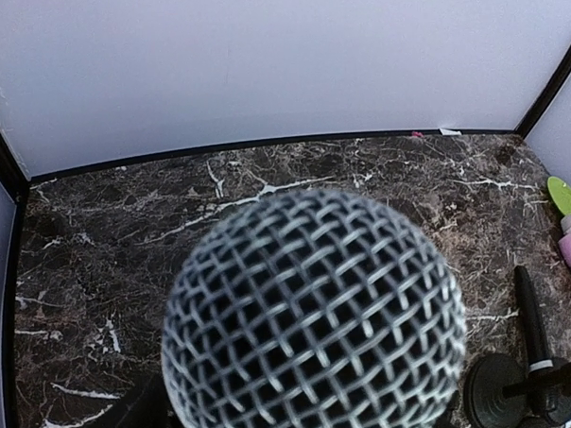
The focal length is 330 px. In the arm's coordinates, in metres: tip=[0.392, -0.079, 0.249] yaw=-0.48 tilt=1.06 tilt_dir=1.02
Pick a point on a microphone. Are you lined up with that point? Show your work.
Microphone: pixel (316, 327)
Going straight down, the gripper lands at: (268, 392)
Error right in the image ≈ 0.002 m
Error up in the image ≈ 0.007 m
Image right, in the arm's axes = (cos(yaw), sin(yaw)) = (cos(-0.48), sin(-0.48)) = (0.887, -0.462)
Image up, in the arm's axes = (-sin(yaw), cos(yaw)) = (0.462, 0.887)
Move = error right · image right + error up · image up = 0.002 · (0.887, -0.462) + 0.007 · (0.462, 0.887) = (0.005, 0.005) m
Goal = tip + move = (0.392, -0.079) + (0.005, 0.005) = (0.397, -0.074) m
Length of the move = √(0.005² + 0.005²) = 0.007 m
Lined up (within 0.02 m)? 0.007 < 0.02, so yes
